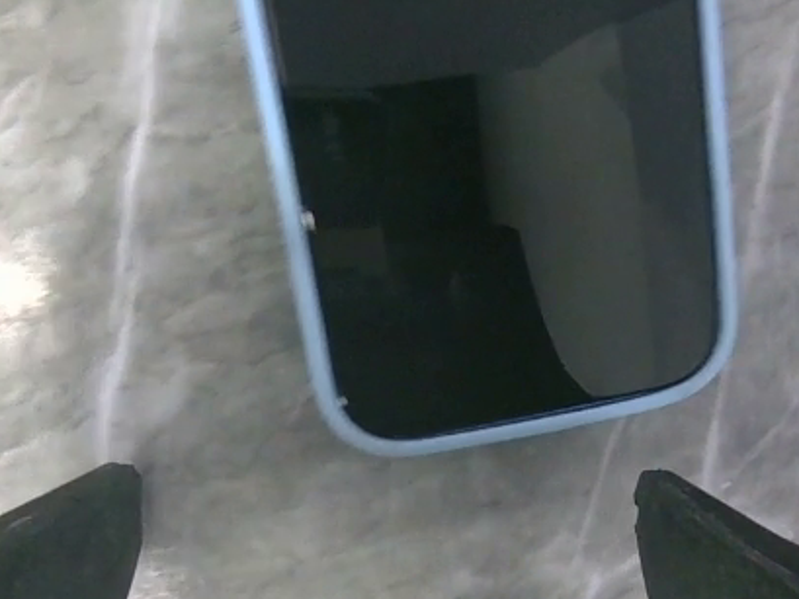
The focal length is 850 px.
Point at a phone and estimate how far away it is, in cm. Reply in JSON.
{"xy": [483, 49], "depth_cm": 13.4}
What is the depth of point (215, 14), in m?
0.137
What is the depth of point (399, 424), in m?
0.146
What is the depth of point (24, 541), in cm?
10.7
